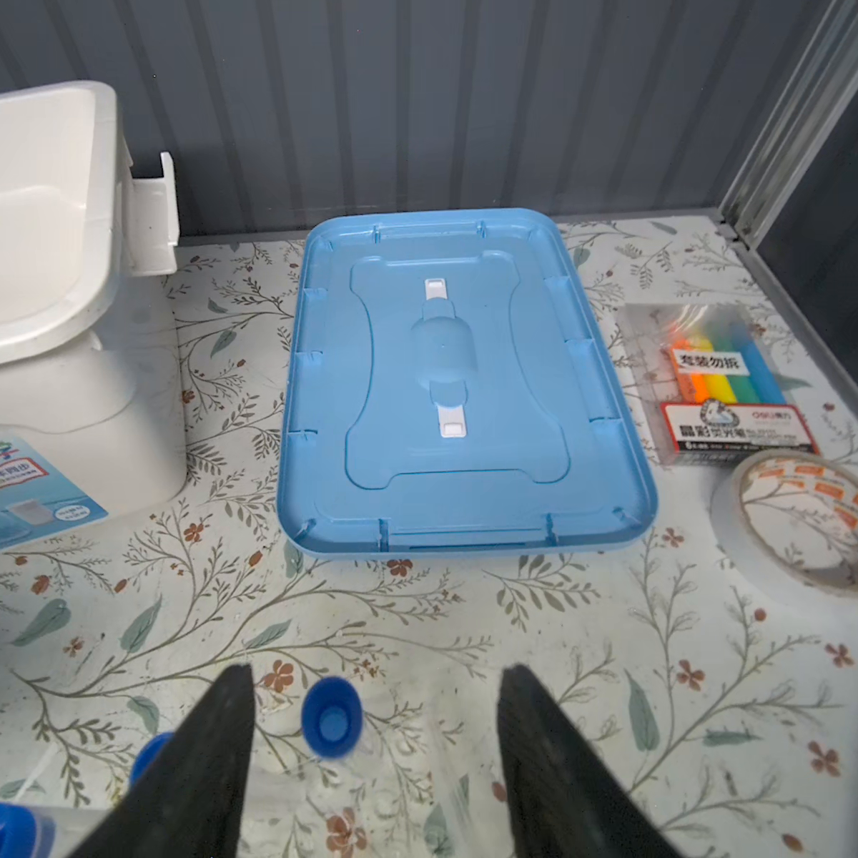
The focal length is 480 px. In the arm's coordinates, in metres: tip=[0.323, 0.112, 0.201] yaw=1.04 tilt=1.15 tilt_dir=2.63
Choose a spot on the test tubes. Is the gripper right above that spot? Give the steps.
Test tubes: at (329, 716)
Where the gripper would land: (390, 777)
Error right in the picture ≈ -0.012 m
Error up in the picture ≈ 0.000 m
Picture right, in the arm's axes = (cos(yaw), sin(yaw)) = (cos(1.04), sin(1.04)) = (0.506, 0.862)
Picture up, in the arm's axes = (-sin(yaw), cos(yaw)) = (-0.862, 0.506)
Move = error right × picture right + error up × picture up = -0.012 × (0.506, 0.862) + 0.000 × (-0.862, 0.506) = (-0.006, -0.010) m
Goal = tip + move = (0.323, 0.112) + (-0.006, -0.010) = (0.317, 0.102) m
Length of the move = √((-0.006)² + (-0.010)²) = 0.012 m
Lined up (within 0.02 m)? 0.012 < 0.02, so yes
